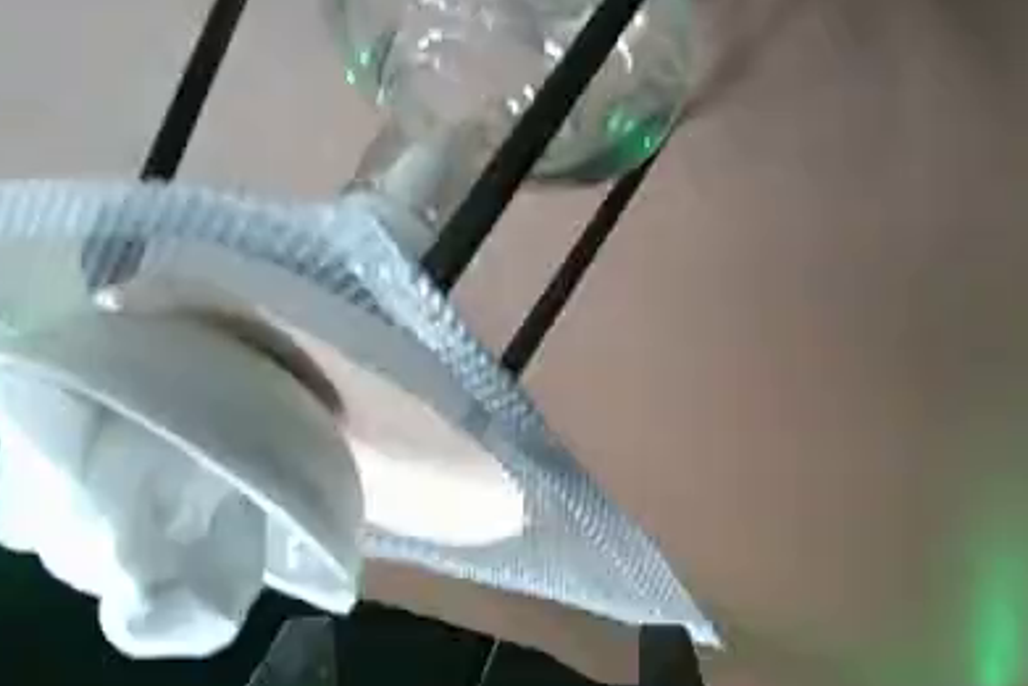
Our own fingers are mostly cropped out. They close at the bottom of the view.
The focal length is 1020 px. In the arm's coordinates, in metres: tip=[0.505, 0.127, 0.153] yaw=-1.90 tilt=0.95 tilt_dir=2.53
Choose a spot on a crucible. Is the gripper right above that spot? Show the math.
Crucible: at (272, 406)
Spot straight below the gripper: (555, 510)
Error right in the image ≈ -0.039 m
Error up in the image ≈ 0.029 m
Image right, in the arm's axes = (cos(yaw), sin(yaw)) = (cos(-1.90), sin(-1.90)) = (-0.323, -0.946)
Image up, in the arm's axes = (-sin(yaw), cos(yaw)) = (0.946, -0.323)
Move = error right × image right + error up × image up = -0.039 × (-0.323, -0.946) + 0.029 × (0.946, -0.323) = (0.040, 0.028) m
Target = tip + move = (0.505, 0.127) + (0.040, 0.028) = (0.545, 0.155) m
Distance to move = √(0.040² + 0.028²) = 0.049 m
Lined up (within 0.02 m)? 0.049 ≥ 0.02, so no
